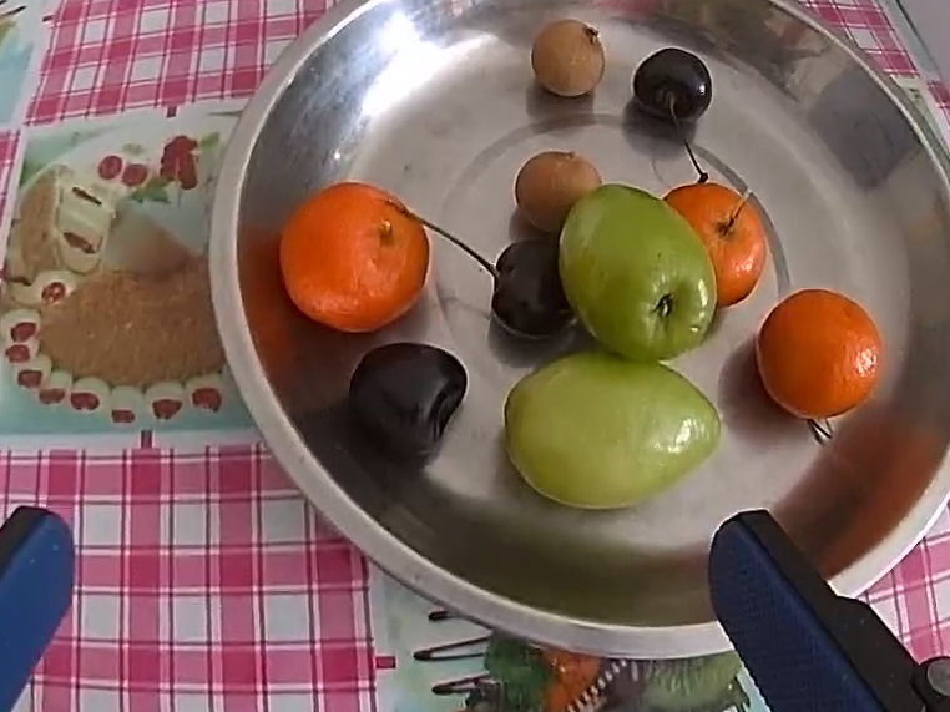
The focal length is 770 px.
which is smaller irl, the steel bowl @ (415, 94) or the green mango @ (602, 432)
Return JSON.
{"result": "green mango"}

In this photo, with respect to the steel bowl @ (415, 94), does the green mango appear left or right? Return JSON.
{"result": "right"}

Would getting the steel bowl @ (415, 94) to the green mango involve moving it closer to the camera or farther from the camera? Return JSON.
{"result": "closer"}

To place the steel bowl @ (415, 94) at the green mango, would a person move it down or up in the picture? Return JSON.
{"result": "down"}

